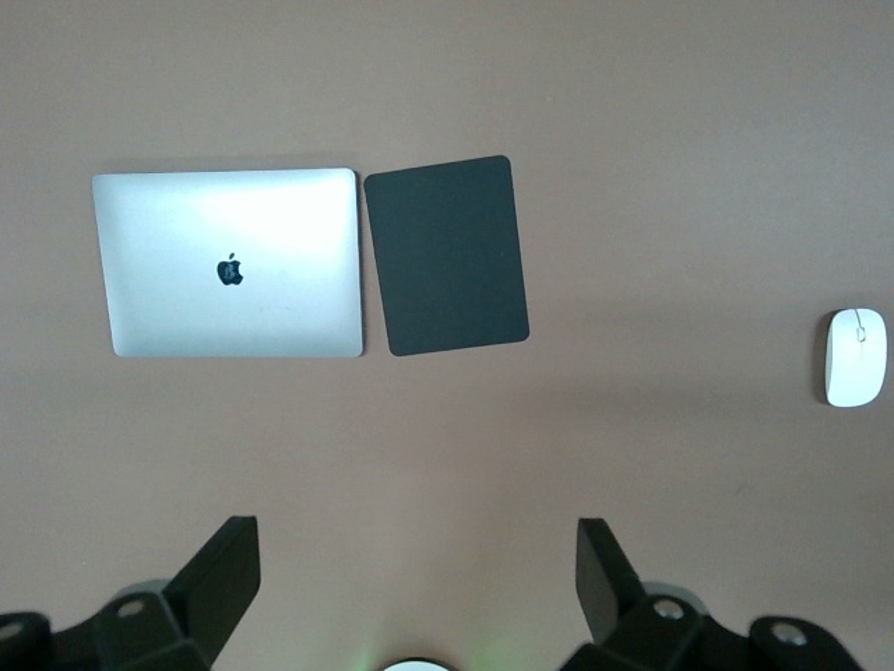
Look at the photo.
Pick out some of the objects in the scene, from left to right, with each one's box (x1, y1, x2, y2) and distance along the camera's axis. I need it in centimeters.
silver laptop: [94, 169, 363, 356], 61.7 cm
black mouse pad: [365, 157, 529, 355], 61.1 cm
white computer mouse: [826, 308, 887, 407], 59.0 cm

